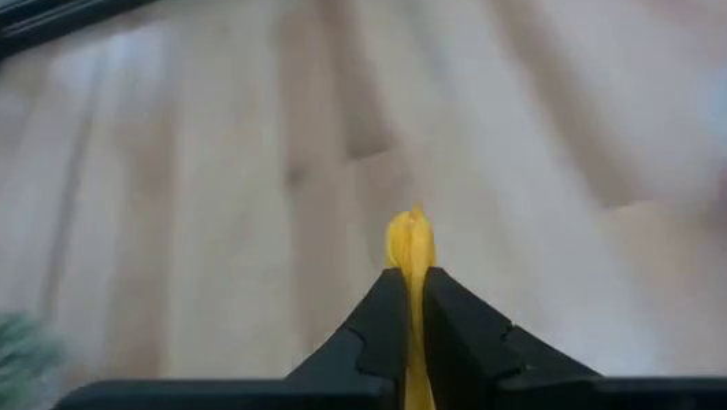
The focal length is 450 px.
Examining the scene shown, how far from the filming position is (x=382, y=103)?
0.323 m

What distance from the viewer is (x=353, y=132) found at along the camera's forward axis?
0.317m

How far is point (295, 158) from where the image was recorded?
12.57 inches

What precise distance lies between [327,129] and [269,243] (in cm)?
9.4

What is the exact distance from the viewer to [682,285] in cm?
21.3

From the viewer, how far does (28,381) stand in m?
0.201

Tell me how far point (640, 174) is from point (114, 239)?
350 mm

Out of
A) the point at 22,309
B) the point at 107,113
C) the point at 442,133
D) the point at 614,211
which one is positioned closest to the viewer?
the point at 614,211

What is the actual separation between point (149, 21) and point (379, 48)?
0.270 metres

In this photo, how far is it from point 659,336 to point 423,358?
170 mm

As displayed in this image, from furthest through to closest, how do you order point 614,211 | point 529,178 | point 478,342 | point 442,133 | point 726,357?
point 442,133
point 529,178
point 614,211
point 726,357
point 478,342

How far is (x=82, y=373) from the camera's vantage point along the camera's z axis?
0.278 m

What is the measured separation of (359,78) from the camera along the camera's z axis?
34.2 centimetres

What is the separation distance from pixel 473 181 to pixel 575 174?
59mm

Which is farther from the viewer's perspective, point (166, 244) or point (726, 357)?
point (166, 244)

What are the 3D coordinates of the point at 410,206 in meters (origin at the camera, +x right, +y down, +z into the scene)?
(0.029, 0.001, 0.275)

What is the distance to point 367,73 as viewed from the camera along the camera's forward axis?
1.123 ft

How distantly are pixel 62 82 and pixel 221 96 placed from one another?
20.3 centimetres

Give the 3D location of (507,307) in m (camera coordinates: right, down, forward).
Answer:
(0.075, 0.054, 0.230)

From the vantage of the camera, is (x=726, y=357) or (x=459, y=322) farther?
(x=726, y=357)

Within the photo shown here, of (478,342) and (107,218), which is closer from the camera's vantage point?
(478,342)

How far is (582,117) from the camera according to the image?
27.4 centimetres

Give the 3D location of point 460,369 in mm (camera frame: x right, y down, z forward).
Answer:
(16, 26, 70)
